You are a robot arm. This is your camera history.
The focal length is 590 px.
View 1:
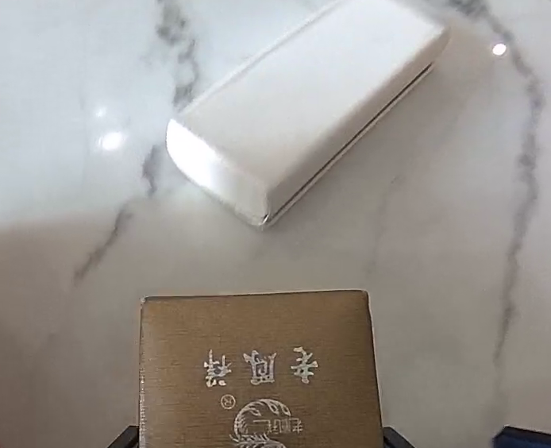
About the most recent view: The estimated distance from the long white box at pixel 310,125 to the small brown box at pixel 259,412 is 162 millimetres.
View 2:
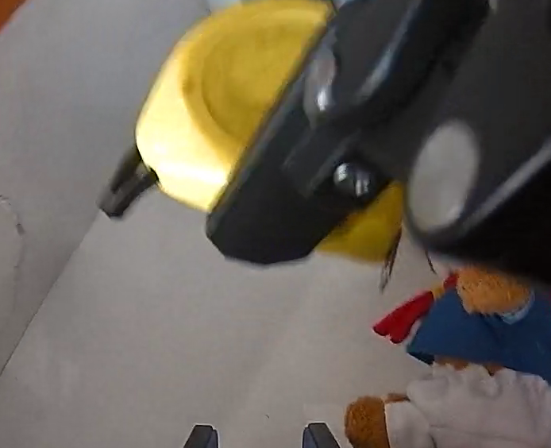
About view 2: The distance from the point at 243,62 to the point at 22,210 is 138 millimetres.
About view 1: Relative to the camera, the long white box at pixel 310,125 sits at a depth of 258 millimetres.
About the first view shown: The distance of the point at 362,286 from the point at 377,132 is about 88 millimetres.
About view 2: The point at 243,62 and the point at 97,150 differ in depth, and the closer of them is the point at 243,62.
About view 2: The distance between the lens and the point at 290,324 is 202 millimetres.
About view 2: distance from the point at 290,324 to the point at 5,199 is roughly 113 millimetres
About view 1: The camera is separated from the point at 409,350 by 242 millimetres.
